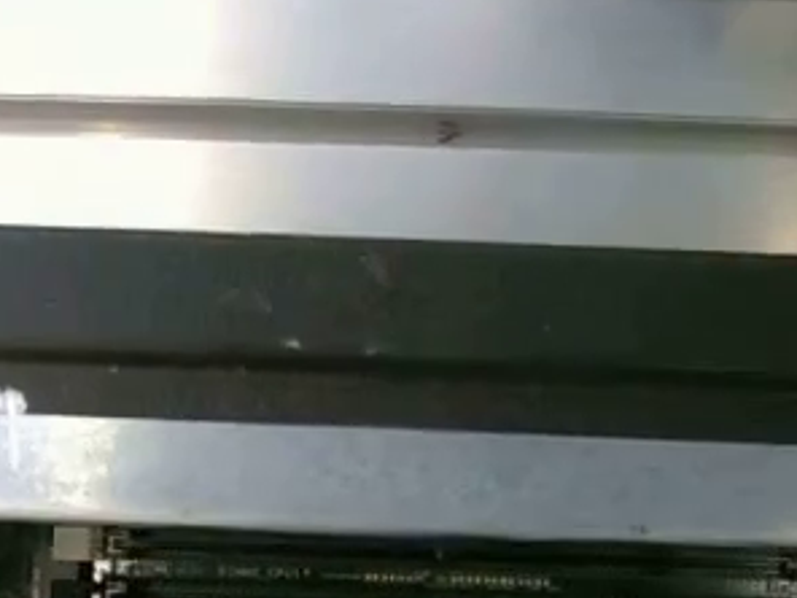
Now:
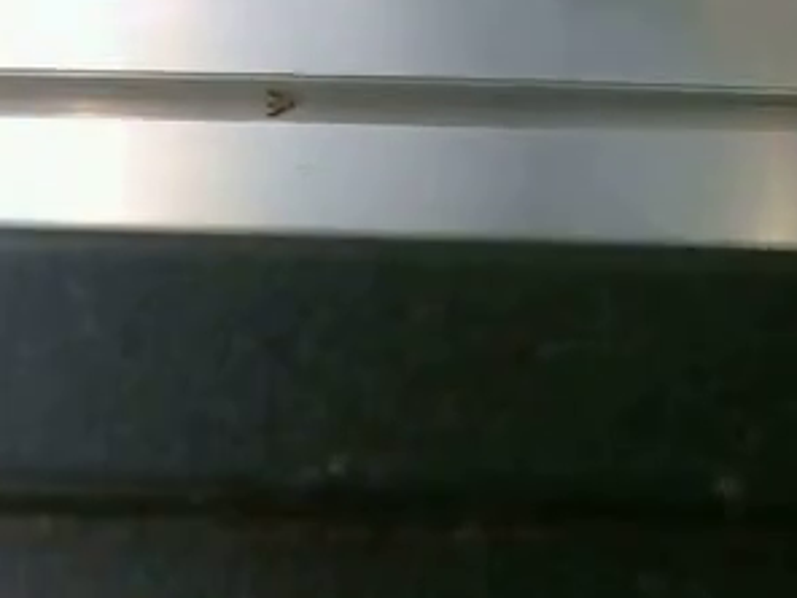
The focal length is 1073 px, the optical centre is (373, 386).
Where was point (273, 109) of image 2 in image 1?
[443, 136]
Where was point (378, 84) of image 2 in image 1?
[540, 116]
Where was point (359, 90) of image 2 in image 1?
[523, 121]
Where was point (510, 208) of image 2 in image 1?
[653, 224]
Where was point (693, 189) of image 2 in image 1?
out of view
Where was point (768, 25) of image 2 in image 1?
out of view
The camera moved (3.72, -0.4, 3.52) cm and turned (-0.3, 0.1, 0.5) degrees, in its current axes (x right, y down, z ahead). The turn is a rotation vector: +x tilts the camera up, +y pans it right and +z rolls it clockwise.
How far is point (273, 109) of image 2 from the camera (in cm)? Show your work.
Same point in image 1: (443, 136)
Lens distortion: small
With the camera's turn undone = (443, 136) rotated by (0.3, -0.1, -0.5) degrees = (439, 130)
Shift in x = 439 − 273 = 166 px
Pixels from centre = 439 − 373 = 66 px
Depth = (focal length × move right − pixels from centre × move ahead) / shift = (1073 × 3.72 − 66 × 3.52) / 166 = (3991.56 − 232.32) / 166 = 3759.24 / 166 = 22.6 cm
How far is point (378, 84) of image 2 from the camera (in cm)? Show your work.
Same point in image 1: (540, 116)
Lens distortion: small
With the camera's turn undone = (540, 116) rotated by (0.3, -0.1, -0.5) degrees = (536, 109)
Shift in x = 536 − 378 = 158 px
Pixels from centre = 536 − 373 = 163 px
Depth = (focal length × move right − pixels from centre × move ahead) / shift = (1073 × 3.72 − 163 × 3.52) / 158 = (3991.56 − 573.76) / 158 = 3417.8 / 158 = 21.6 cm
